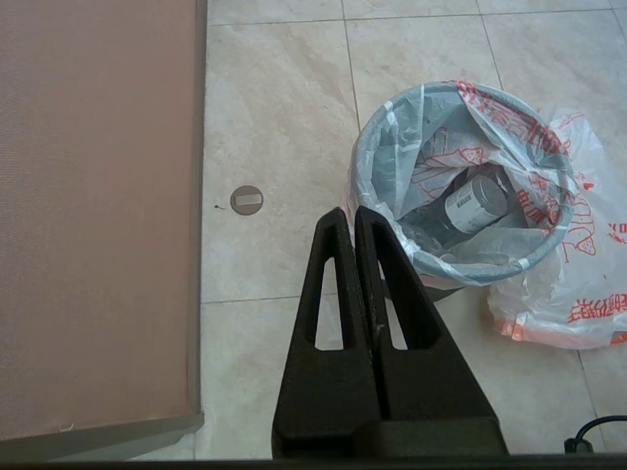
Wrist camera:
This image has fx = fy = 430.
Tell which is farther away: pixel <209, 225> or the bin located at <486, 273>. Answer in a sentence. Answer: Comparing pixel <209, 225> with the bin located at <486, 273>, the object at greater depth is pixel <209, 225>.
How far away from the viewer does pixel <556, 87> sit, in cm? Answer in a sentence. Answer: Pixel <556, 87> has a depth from the camera of 88.5 centimetres.
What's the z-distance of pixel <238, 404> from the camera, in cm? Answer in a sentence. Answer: The distance from the camera to pixel <238, 404> is 63.9 centimetres.
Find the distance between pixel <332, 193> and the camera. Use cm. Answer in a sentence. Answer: Pixel <332, 193> is at a depth of 78.2 centimetres.
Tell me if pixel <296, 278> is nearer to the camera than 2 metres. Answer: yes
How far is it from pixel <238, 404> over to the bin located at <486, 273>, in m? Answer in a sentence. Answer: In the real scene, pixel <238, 404> and the bin located at <486, 273> are separated by 0.416 metres, point to point.
